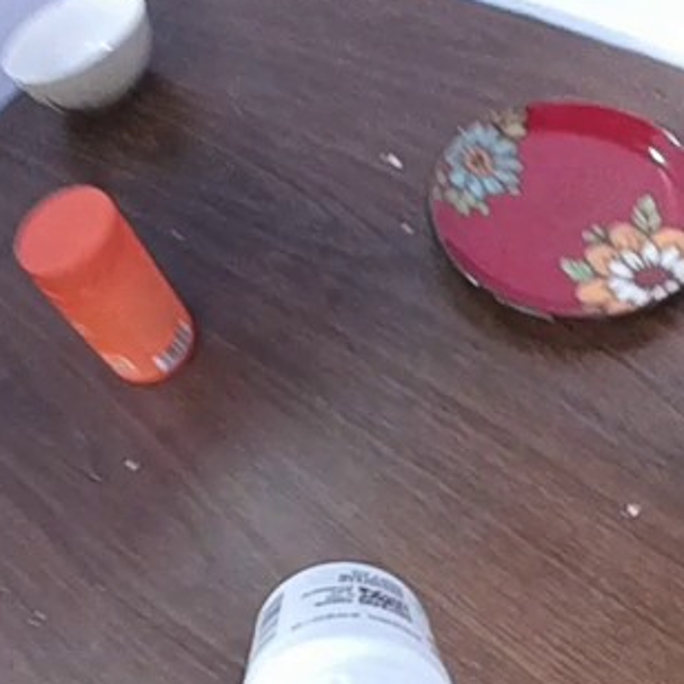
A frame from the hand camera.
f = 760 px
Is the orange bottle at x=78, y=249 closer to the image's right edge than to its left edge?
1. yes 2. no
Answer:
2. no
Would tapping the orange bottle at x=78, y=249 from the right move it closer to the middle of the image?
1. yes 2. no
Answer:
2. no
